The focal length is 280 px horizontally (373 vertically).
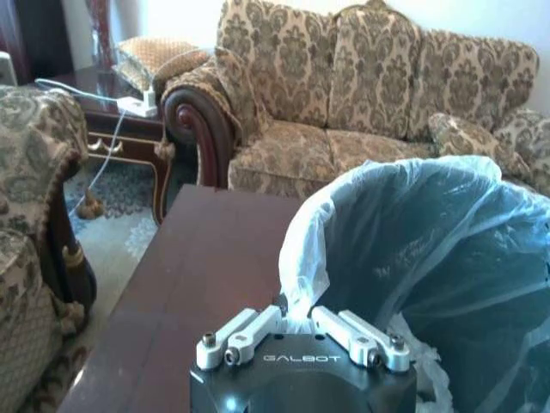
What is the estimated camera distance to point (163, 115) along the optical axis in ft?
4.432

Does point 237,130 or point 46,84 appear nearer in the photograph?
point 237,130

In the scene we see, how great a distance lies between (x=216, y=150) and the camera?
1366mm

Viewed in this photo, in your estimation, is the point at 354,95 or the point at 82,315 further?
the point at 354,95

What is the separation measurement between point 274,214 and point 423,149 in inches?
51.44

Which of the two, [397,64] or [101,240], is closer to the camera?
[101,240]

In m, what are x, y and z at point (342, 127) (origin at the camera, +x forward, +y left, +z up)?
(1.859, -0.424, 0.408)

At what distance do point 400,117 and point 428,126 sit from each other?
0.188 metres

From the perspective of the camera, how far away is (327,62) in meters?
1.810

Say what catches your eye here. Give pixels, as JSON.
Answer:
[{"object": "whitish bag", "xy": [302, 288]}, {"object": "liner", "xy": [447, 257]}]

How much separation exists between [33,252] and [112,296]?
507 millimetres

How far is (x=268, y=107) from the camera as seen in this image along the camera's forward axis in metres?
1.826

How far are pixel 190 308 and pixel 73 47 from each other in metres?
2.313

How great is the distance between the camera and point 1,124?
32.34 inches

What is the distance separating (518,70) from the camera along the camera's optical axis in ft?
5.824

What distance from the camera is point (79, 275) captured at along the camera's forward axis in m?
1.075

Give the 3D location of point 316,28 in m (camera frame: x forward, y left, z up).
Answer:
(1.775, -0.242, 0.862)

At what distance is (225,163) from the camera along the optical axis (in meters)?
1.394
